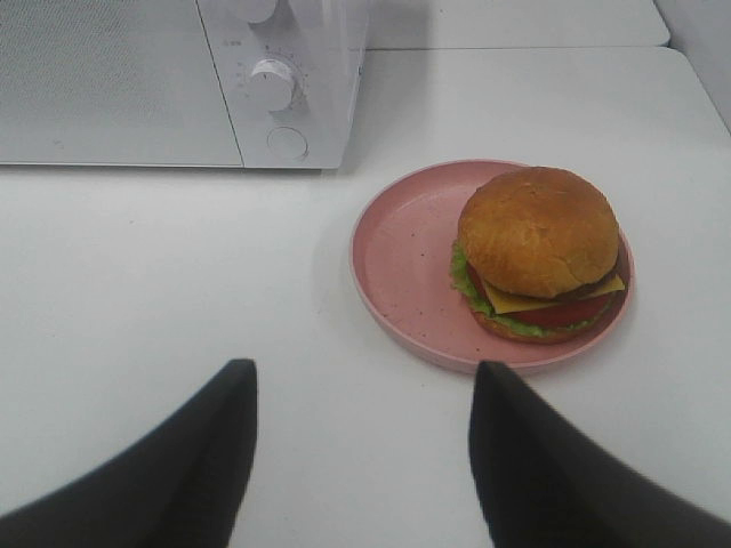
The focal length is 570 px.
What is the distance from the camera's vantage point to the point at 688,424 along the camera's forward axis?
35.5 centimetres

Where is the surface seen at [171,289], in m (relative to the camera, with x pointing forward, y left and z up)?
(0.458, 0.155, -0.028)

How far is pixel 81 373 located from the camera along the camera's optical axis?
41.2cm

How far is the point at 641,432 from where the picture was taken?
35.4cm

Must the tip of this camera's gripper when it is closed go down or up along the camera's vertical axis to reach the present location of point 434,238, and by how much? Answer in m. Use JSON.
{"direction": "up", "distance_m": 0.044}

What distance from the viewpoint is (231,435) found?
0.098m

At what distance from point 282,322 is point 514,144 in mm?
282

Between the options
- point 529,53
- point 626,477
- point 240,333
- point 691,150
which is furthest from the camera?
point 529,53

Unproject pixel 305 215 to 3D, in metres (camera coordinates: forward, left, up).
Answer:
(0.503, 0.053, 0.034)

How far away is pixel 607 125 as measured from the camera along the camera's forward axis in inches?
21.82

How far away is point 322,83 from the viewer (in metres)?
0.454

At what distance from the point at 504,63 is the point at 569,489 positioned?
62.8cm

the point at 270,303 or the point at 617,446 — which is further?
the point at 270,303

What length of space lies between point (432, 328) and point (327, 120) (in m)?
0.197

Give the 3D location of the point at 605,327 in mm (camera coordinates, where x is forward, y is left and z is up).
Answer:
(372, -155, -47)

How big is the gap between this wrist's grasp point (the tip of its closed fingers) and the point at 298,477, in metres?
0.256

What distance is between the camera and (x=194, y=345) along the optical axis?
1.379 ft

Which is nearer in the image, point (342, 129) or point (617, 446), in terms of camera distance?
point (617, 446)

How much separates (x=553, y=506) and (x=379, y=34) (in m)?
0.698

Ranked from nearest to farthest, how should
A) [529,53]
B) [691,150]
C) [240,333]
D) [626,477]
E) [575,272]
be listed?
[626,477], [575,272], [240,333], [691,150], [529,53]

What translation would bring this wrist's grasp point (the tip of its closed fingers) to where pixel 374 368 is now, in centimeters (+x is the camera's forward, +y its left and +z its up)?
(27.5, -0.5, -4.8)

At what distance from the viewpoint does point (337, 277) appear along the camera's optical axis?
45.2 cm

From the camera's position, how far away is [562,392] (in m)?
0.374

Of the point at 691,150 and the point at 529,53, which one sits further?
the point at 529,53

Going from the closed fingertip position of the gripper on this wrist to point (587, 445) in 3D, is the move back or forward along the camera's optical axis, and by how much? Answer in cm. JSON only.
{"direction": "back", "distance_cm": 3.4}

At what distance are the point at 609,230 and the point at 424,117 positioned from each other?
0.283 meters

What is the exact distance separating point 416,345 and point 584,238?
12.3 cm
